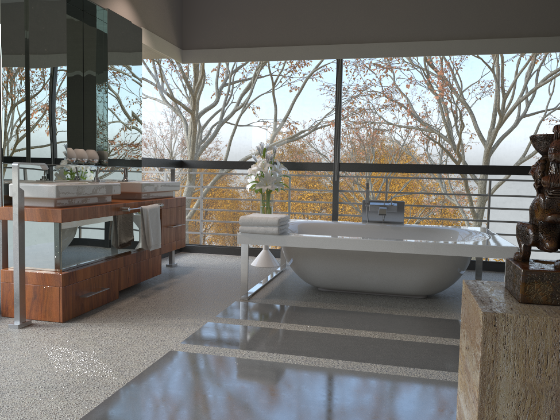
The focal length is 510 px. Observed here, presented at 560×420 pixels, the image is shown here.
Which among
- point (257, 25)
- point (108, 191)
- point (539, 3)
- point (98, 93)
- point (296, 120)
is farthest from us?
point (296, 120)

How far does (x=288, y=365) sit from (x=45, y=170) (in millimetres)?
2292

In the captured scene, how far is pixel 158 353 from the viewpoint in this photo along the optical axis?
268cm

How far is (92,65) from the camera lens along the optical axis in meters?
4.35

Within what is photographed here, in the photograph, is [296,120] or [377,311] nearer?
[377,311]

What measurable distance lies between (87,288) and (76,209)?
55 centimetres

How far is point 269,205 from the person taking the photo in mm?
5210

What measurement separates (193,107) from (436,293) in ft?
48.1

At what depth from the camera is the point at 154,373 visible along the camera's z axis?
2.41m

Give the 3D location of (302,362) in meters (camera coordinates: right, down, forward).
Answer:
(0.11, 0.78, 2.59)

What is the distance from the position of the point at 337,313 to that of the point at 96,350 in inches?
62.9

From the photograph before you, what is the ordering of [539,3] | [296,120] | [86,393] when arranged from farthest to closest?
1. [296,120]
2. [539,3]
3. [86,393]

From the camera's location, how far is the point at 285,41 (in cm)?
554

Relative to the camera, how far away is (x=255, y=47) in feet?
18.4

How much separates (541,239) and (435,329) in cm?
225

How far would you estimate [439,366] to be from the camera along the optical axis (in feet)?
8.48

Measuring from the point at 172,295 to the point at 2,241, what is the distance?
1238 mm

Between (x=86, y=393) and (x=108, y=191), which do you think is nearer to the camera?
(x=86, y=393)

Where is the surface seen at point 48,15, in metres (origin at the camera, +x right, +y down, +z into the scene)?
(-1.63, -1.37, 3.58)

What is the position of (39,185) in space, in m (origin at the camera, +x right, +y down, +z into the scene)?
(-1.50, -0.15, 3.18)

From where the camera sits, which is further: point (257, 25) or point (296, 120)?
point (296, 120)

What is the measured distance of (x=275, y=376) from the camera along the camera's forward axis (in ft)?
7.92

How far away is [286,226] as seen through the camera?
392cm
